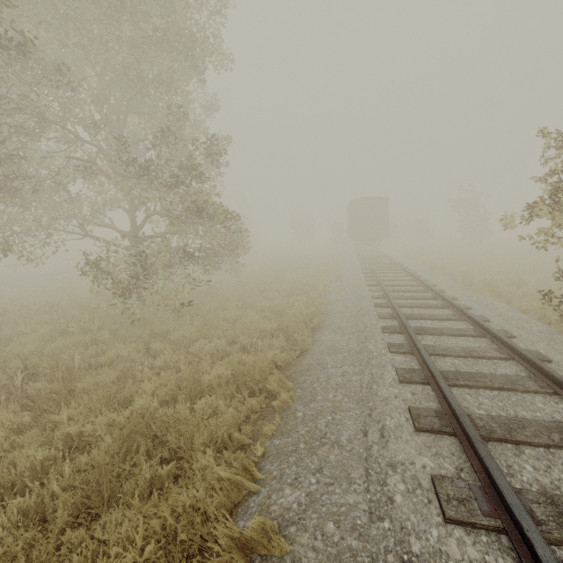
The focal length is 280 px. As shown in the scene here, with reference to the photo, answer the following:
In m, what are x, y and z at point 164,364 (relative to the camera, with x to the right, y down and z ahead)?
(-2.50, 1.78, 6.04)

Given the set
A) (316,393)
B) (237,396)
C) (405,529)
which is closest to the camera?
(405,529)

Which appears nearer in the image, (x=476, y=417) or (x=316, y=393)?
(x=476, y=417)

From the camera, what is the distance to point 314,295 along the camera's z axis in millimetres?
11070

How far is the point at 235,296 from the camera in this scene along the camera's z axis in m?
12.1

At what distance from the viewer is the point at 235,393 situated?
503cm

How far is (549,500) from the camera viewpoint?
2.30 m

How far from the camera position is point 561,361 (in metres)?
4.69

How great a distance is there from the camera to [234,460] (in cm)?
336

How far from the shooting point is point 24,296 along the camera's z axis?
13.7 meters

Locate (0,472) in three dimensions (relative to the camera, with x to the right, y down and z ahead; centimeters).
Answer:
(-343, 233, 343)

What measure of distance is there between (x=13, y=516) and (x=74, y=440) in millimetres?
1271

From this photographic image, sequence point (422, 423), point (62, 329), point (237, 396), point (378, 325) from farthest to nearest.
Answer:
1. point (62, 329)
2. point (378, 325)
3. point (237, 396)
4. point (422, 423)

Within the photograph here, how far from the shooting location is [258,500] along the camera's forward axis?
9.05 feet

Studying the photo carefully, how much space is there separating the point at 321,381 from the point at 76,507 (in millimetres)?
3413

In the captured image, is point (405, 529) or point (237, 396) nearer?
point (405, 529)

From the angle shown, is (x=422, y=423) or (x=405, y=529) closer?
(x=405, y=529)

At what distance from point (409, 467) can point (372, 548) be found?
82 centimetres

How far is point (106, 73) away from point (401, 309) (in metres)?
11.6

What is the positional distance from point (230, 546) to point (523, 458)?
287 cm

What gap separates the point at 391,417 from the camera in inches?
138

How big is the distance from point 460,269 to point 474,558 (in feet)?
51.9

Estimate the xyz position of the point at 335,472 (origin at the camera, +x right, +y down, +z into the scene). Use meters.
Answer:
(0.55, 1.96, 2.89)
